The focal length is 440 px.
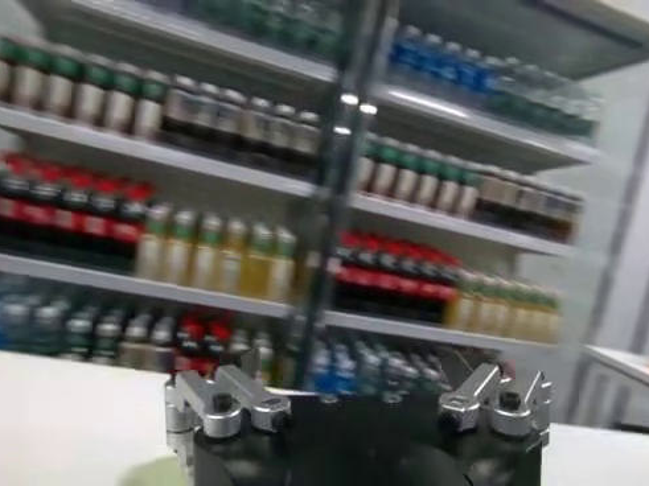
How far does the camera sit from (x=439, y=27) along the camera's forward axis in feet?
4.83

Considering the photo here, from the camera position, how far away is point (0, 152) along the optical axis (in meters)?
1.24

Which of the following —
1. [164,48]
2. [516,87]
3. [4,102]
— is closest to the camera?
[4,102]

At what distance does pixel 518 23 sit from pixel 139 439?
4.966 ft

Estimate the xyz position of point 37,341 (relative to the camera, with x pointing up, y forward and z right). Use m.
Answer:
(-0.260, 1.140, -0.757)

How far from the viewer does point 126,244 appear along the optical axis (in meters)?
1.18

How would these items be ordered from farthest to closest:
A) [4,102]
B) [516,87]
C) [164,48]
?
[516,87], [164,48], [4,102]

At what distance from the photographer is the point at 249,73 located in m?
1.39

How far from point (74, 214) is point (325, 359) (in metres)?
0.82

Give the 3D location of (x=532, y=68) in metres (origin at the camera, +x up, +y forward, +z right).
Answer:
(0.615, 1.533, 0.731)

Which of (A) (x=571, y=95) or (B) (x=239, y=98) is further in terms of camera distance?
(A) (x=571, y=95)

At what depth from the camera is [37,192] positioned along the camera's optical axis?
43.54 inches

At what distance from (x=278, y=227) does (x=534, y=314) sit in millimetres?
928

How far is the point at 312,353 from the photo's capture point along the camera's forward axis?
1.21 metres

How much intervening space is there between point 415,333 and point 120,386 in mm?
1030

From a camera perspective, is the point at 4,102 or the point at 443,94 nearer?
the point at 4,102

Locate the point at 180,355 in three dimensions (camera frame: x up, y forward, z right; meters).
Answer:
(-0.319, 1.225, -0.407)

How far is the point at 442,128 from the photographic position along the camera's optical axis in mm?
1549

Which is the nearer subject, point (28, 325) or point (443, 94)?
point (28, 325)

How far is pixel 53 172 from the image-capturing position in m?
1.16

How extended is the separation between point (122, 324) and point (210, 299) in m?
0.28

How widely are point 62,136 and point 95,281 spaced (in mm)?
378

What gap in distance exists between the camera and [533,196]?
1.49 meters
